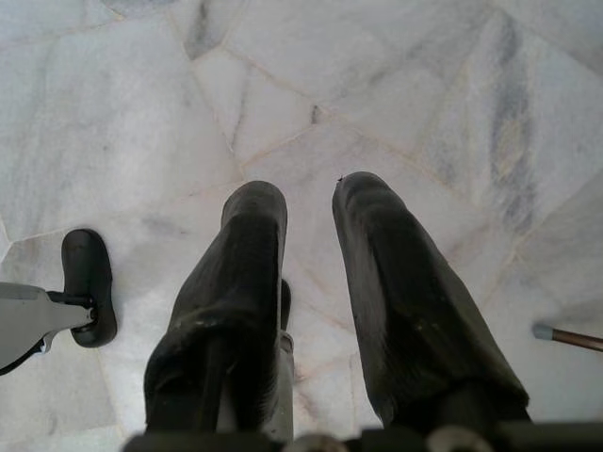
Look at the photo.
1. how far away is the point at [114, 49] from the point at [553, 238]
In mm, please. Reply in plain English.
Around 837 millimetres.
2. how far away is the point at [249, 115] from the point at [474, 267]
In mm, please. Reply in plain English.
Around 476 millimetres.
3. how far away is the point at [490, 300] from the point at [412, 149]
In mm, please. Reply in plain English.
Around 303 millimetres.
